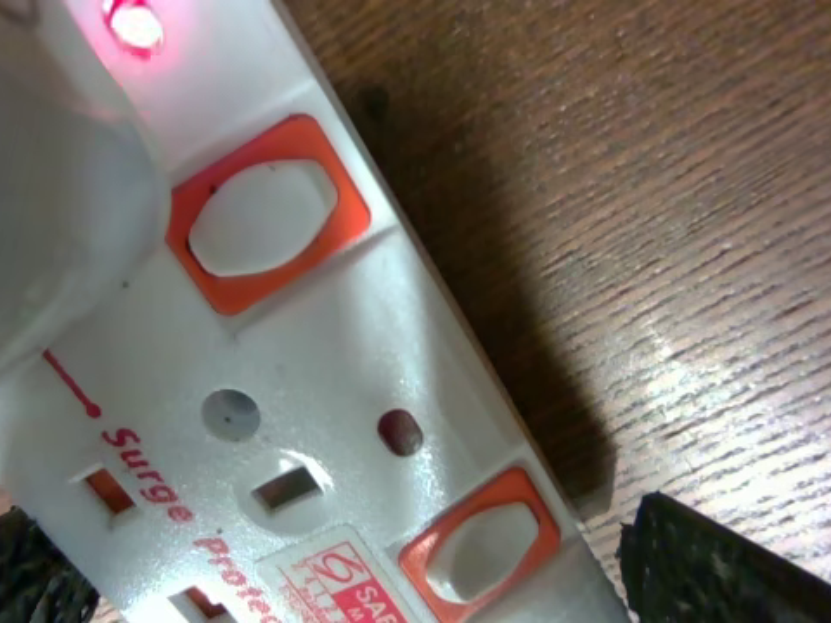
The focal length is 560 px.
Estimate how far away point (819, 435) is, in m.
0.10
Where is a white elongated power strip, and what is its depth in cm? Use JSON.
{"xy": [255, 443], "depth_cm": 7.1}
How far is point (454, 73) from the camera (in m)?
0.08
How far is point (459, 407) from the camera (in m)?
0.07
